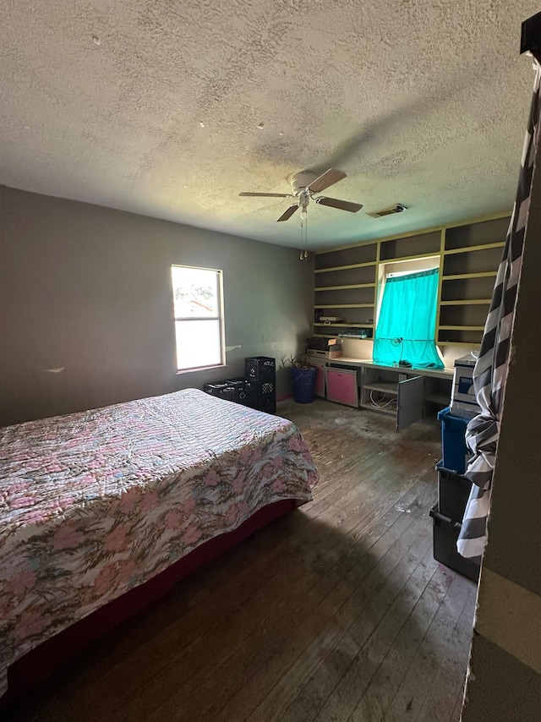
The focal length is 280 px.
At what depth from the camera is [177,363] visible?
12.2 feet

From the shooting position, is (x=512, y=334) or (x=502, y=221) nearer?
(x=512, y=334)

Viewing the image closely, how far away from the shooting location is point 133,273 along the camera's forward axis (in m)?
3.21

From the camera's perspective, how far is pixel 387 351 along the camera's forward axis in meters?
4.46

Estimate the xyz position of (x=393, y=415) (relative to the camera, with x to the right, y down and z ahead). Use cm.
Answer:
(183, 81, 422)

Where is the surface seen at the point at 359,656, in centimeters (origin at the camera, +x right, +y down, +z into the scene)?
(40, 134, 128)

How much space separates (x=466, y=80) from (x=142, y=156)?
6.42 feet

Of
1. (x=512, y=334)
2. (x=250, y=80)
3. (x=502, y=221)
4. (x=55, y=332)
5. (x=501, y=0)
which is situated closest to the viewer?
(x=512, y=334)

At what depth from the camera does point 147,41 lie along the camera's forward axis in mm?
1175

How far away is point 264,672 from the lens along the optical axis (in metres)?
1.22

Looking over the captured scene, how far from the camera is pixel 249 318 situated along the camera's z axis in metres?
4.42

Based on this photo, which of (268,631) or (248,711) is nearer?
(248,711)

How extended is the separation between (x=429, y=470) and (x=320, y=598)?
181 cm

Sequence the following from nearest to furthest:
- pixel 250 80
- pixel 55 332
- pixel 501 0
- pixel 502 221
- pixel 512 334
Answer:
1. pixel 512 334
2. pixel 501 0
3. pixel 250 80
4. pixel 55 332
5. pixel 502 221

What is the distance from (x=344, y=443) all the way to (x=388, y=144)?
112 inches

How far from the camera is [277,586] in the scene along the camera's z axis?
161cm

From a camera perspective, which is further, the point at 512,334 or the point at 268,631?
the point at 268,631

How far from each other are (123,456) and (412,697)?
1760mm

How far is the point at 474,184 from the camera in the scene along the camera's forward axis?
253cm

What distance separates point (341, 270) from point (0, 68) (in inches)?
177

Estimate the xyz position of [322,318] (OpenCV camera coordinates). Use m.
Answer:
(0.98, -0.81, 5.35)

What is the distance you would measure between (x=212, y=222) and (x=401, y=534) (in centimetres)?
367

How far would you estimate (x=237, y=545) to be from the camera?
6.23 ft
